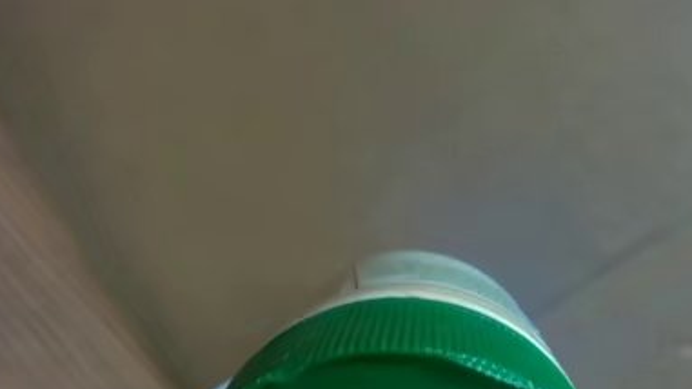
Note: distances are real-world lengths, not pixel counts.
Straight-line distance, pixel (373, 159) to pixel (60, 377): 0.162 metres.
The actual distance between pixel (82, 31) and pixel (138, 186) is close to 0.088 metres.
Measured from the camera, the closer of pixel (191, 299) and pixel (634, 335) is pixel (634, 335).
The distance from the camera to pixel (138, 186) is 0.325 metres.
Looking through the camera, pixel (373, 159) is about 0.261 metres away.
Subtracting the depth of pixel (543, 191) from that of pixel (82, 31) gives 0.107 metres.
